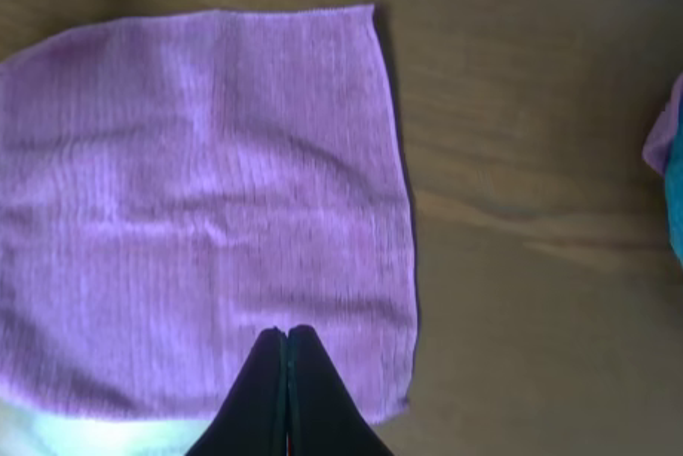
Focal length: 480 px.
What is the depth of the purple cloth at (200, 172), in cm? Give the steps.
Actual size ≈ 29.4 cm
Endpoints: (199, 417), (202, 13)
Apparent size = √((202 − 199)² + (417 − 13)²) = 404 px
Depth = focal length × actual size / apparent size = 480 × 29.4 / 404 = 34.9 cm
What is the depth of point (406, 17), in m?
0.351
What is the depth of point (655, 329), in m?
0.318
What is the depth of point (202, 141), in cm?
35.2
